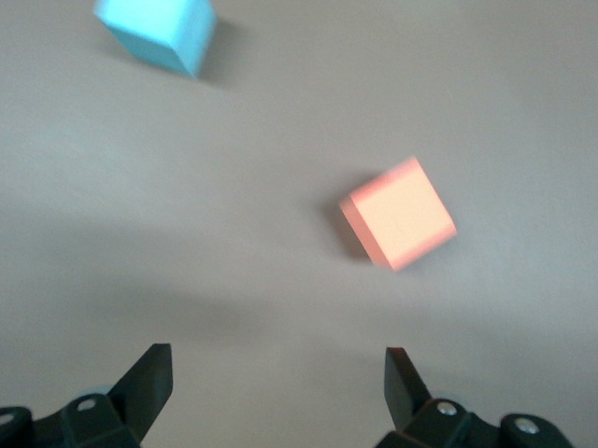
The gap between the jaw tips and the coral-orange cube seen at <399, 214> is about 6.0 in.
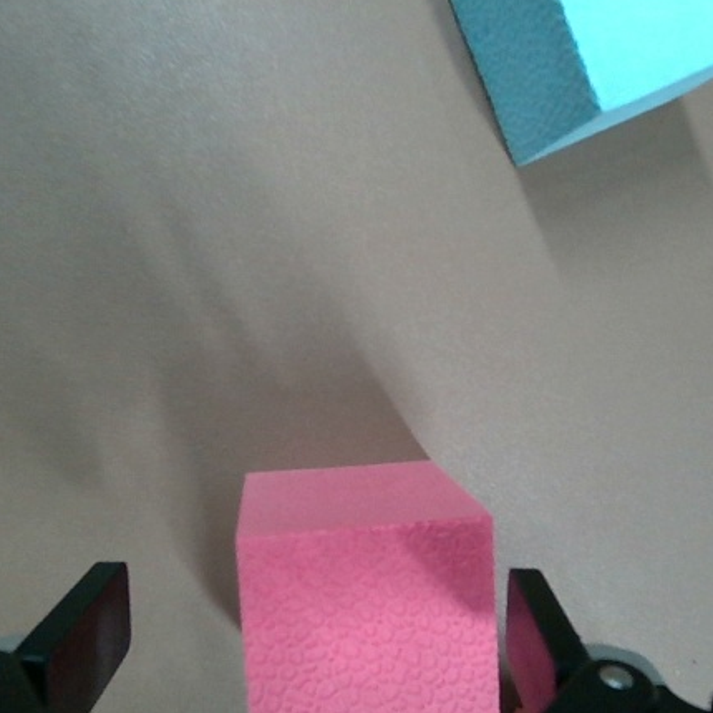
The gap between the jaw tips and the red block seen at <370, 617> is about 0.9 in.
